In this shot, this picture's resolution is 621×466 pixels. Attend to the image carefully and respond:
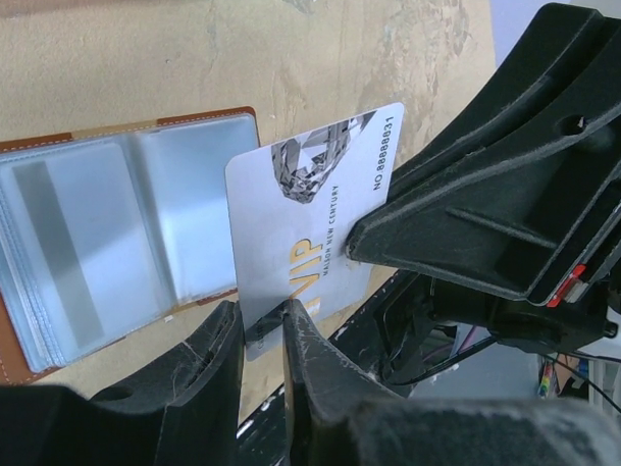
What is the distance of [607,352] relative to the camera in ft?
1.146

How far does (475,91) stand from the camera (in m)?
0.531

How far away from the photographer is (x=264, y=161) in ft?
0.344

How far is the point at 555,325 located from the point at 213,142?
0.297 meters

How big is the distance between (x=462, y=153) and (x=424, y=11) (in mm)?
337

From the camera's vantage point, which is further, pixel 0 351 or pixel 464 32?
pixel 464 32

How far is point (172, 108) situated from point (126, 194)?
2.26 inches

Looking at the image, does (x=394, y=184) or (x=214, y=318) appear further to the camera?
(x=394, y=184)

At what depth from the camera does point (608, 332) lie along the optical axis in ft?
1.107

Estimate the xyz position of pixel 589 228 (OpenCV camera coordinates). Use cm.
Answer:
(9.9, -0.1, 16.0)

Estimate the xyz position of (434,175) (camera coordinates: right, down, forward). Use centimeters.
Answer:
(4.0, -1.9, 14.5)

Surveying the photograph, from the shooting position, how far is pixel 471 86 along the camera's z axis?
52.3 centimetres

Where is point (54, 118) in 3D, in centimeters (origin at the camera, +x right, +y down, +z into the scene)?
(-11.5, -5.1, 19.0)

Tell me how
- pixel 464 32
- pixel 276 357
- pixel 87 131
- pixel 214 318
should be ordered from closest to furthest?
pixel 214 318 → pixel 87 131 → pixel 276 357 → pixel 464 32

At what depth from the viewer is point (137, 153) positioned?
210 mm

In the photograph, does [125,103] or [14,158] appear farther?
[125,103]

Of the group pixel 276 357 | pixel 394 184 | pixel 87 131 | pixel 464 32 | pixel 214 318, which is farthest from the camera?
pixel 464 32

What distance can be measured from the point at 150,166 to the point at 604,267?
7.92 inches

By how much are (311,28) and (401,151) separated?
0.149 m

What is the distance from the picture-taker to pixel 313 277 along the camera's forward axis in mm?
141

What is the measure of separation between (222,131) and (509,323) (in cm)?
28.6

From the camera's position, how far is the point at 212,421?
0.075 m

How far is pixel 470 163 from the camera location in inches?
5.70
